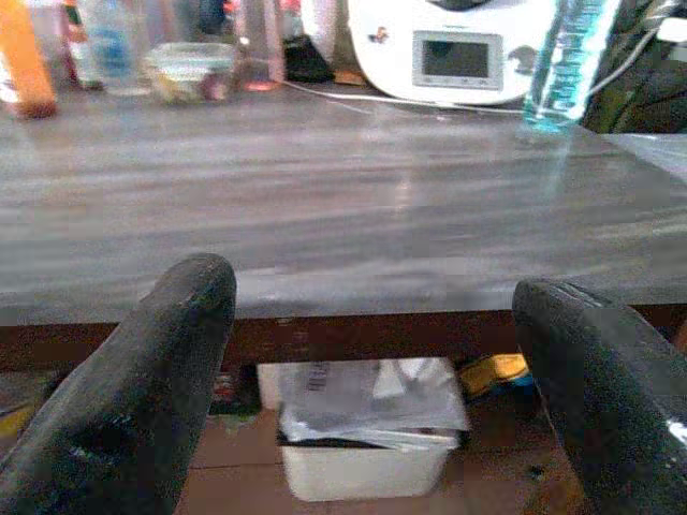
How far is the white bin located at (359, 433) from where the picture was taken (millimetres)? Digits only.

704

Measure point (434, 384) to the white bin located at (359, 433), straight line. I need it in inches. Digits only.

6.4

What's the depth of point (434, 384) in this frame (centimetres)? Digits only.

76.8

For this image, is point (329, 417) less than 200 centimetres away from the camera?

Yes

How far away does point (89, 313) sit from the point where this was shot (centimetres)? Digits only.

24.6

